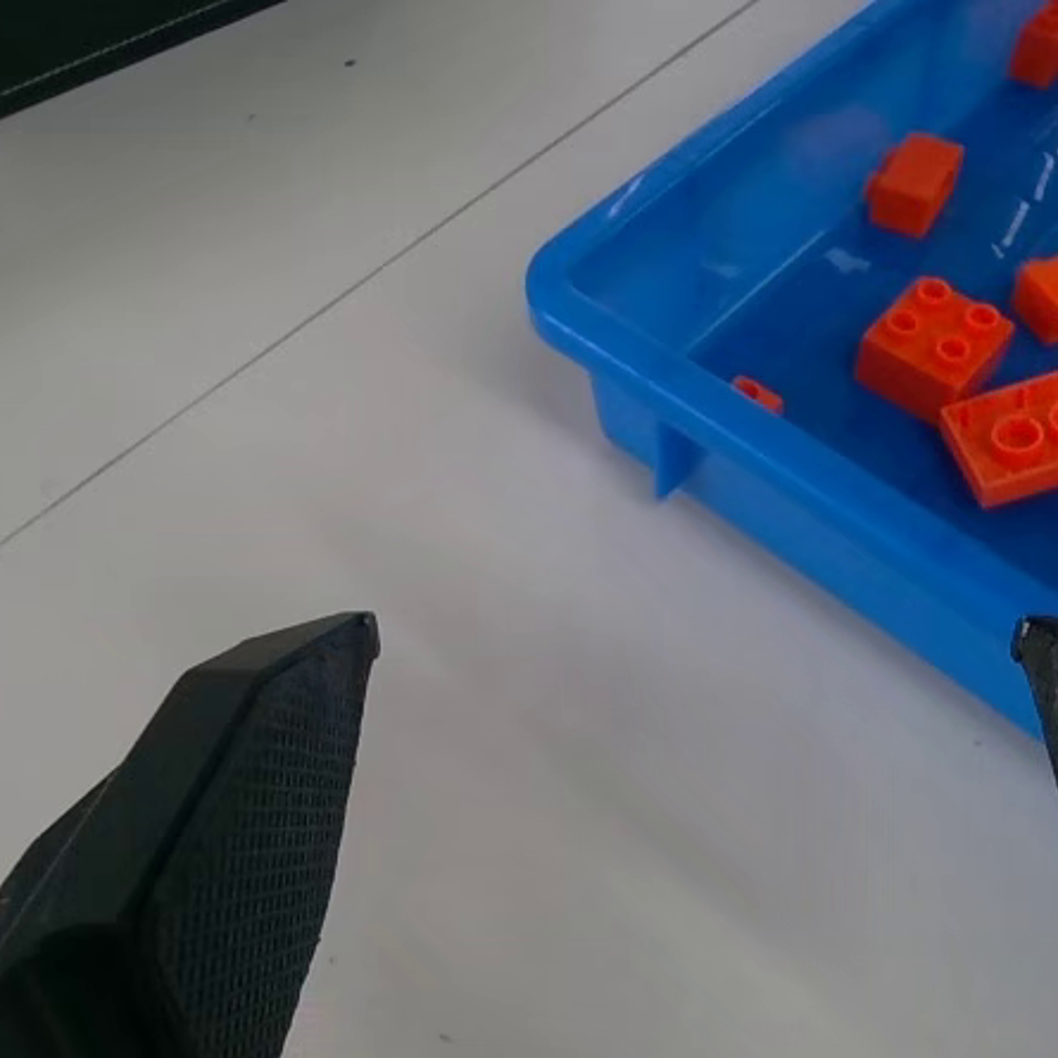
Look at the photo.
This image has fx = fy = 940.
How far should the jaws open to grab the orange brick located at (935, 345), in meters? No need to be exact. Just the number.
0.03
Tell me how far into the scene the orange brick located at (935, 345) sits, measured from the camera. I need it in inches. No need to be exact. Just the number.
10
